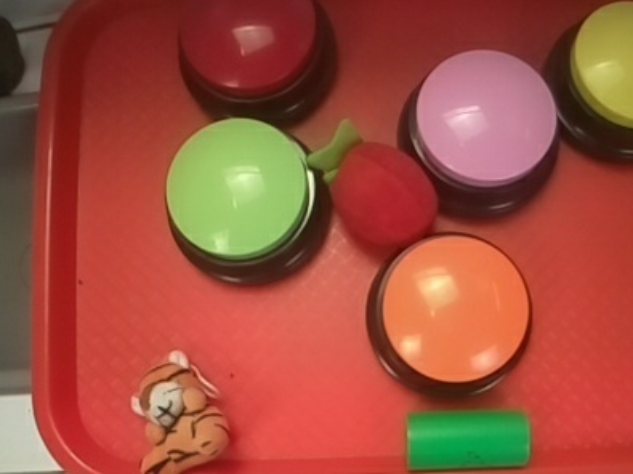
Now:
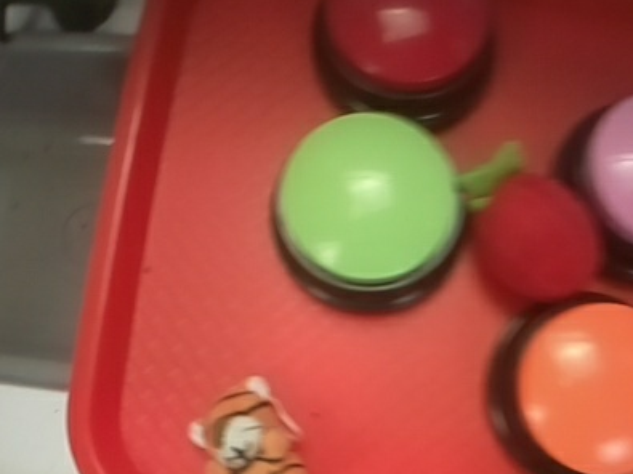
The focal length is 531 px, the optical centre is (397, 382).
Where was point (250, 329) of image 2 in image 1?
[169, 314]
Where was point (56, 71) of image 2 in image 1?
out of view
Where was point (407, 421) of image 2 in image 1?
[308, 367]
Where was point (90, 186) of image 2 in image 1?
[28, 223]
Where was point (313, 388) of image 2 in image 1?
[227, 353]
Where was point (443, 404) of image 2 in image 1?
[335, 348]
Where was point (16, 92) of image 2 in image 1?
out of view
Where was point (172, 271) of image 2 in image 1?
[100, 279]
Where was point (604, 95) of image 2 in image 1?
[437, 61]
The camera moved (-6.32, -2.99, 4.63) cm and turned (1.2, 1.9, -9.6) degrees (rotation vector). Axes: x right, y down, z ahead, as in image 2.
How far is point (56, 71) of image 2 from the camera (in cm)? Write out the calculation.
In image 1: out of view, so can't triangulate
Depth: about 26.7 cm
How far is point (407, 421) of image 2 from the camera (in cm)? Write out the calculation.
In image 1: (308, 367)
Lens distortion: small
With the camera's turn undone = (308, 367) rotated by (-1.2, -1.9, 9.6) degrees = (293, 362)
Shift in x = 293 - 407 = -114 px
Pixels from centre = 293 - 397 = -104 px
Depth = (focal length * move right - pixels from centre * move ahead) / shift = (531 * (-6.32) - (-104) * 4.63) / (-114) = (-3355.92 - (-481.52)) / (-114) = -2874.4 / (-114) = 25.2 cm
